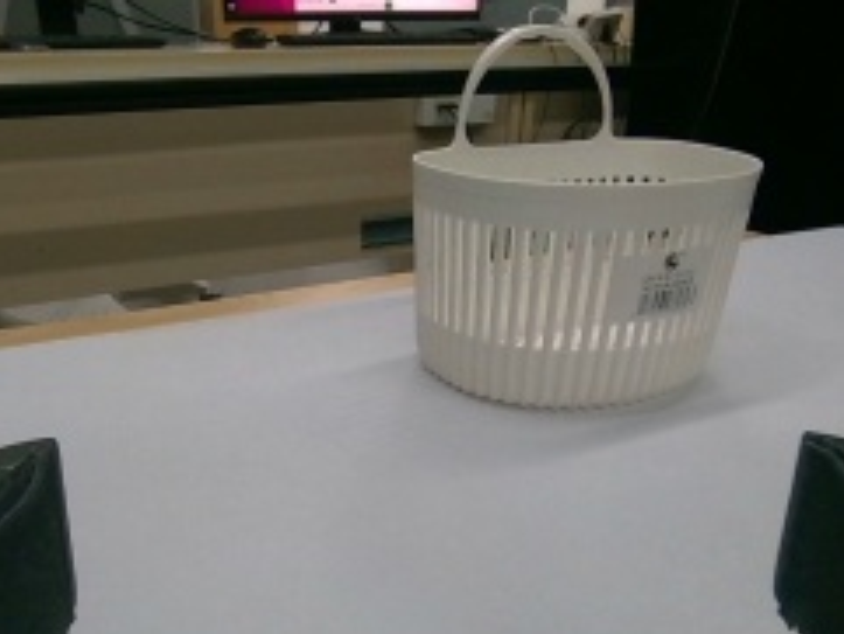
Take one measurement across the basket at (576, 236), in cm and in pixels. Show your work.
True size ~ 14.2 cm
Opposite edges: (415, 182), (729, 269)
Apparent size = sqrt((729 - 415)**2 + (269 - 182)**2) = 326 px
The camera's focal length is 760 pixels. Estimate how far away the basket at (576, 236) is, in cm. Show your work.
Depth = focal length * true size / apparent size = 760 * 14.2 / 326 = 33.1 cm
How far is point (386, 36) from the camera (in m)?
1.663
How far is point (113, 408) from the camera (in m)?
0.351
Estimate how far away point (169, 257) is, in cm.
148.3
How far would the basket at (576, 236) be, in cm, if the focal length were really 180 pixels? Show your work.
Depth = focal length * true size / apparent size = 180 * 14.2 / 326 = 7.8 cm
